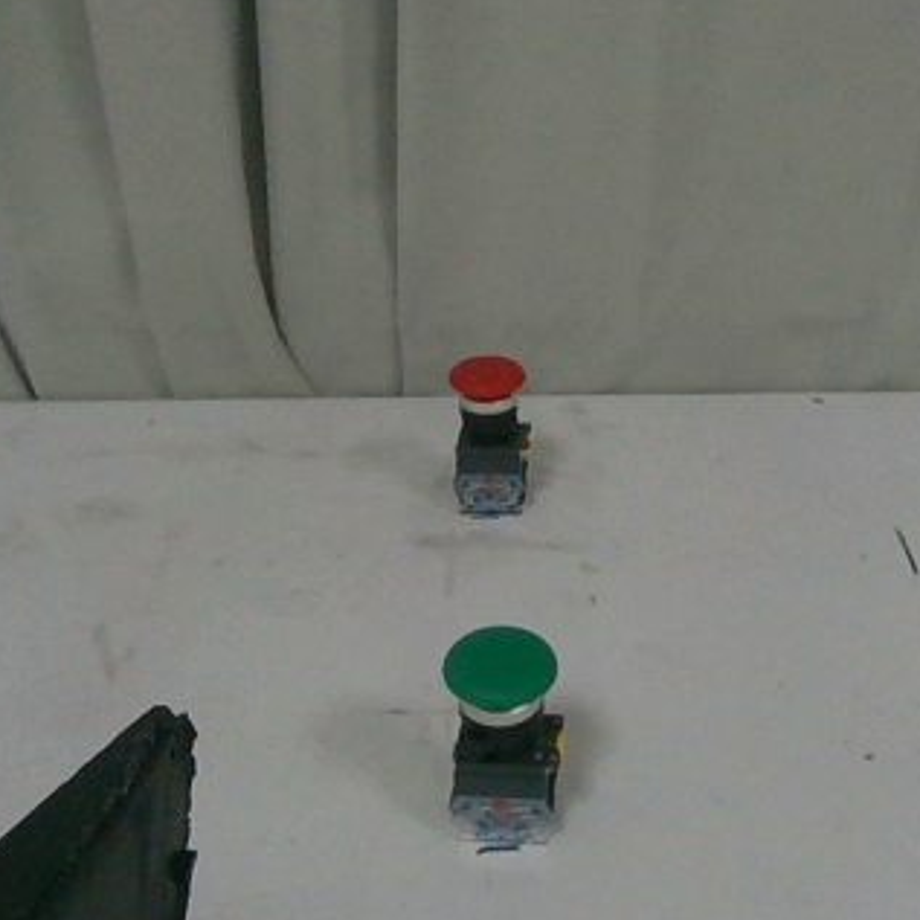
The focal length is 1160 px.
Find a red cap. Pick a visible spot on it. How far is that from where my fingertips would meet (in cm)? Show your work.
Where the fingertips would meet: at (615, 712), depth ≈ 10.0 cm
Red cap: at (480, 378), depth ≈ 56.6 cm
Forward = object depth - fingertip depth = 56.6 - 10.0 = 46.6 cm
Right of the fingertips ≈ -2.9 cm
Down from the fingertips ≈ -5.9 cm
Straight-line distance = √(forward² + right² + down²) = √(46.6² + (-2.9)² + (-5.9)²) = 47.1 cm
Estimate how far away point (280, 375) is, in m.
0.695
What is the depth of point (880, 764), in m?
0.446
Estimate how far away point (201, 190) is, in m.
0.608
